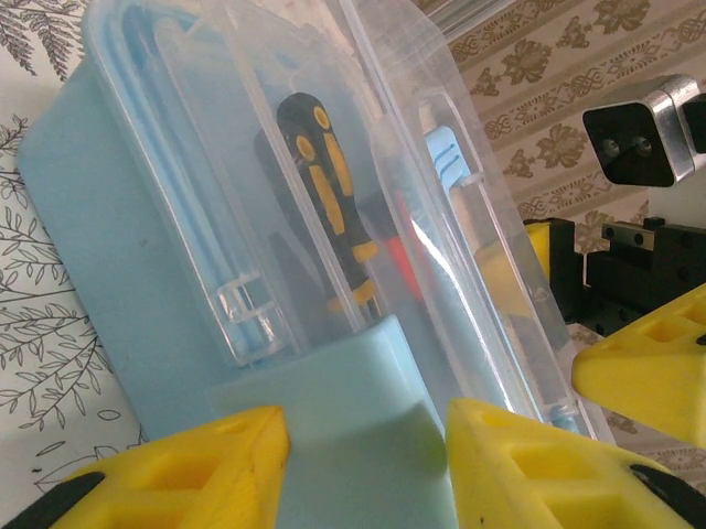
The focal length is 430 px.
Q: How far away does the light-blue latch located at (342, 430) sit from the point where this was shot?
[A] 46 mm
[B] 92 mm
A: [B]
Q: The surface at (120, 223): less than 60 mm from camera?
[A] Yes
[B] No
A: [B]
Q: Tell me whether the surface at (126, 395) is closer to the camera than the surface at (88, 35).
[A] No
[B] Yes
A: [A]
